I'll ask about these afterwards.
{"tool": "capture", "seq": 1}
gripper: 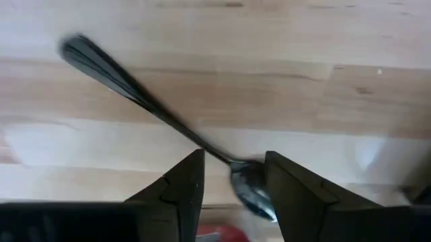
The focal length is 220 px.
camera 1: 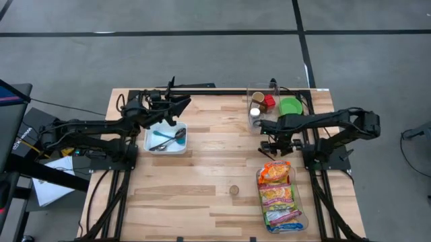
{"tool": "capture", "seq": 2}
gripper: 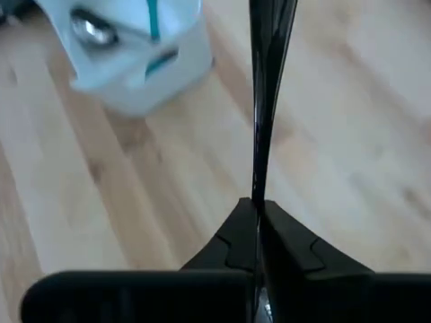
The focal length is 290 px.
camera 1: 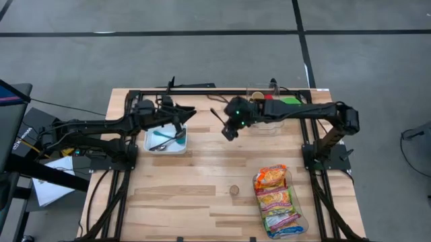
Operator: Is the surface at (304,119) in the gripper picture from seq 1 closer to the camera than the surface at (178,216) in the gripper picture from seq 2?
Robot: yes
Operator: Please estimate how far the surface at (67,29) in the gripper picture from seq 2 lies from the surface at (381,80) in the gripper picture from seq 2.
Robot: about 345 mm
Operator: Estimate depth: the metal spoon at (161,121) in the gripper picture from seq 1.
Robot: about 133 mm
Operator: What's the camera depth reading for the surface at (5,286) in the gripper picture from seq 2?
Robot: about 317 mm
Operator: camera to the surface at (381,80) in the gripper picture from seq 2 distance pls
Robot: about 278 mm
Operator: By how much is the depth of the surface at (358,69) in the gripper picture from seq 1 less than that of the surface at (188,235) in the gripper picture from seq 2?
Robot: 174 mm
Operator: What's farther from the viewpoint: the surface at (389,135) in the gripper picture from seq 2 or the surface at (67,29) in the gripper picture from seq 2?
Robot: the surface at (67,29) in the gripper picture from seq 2
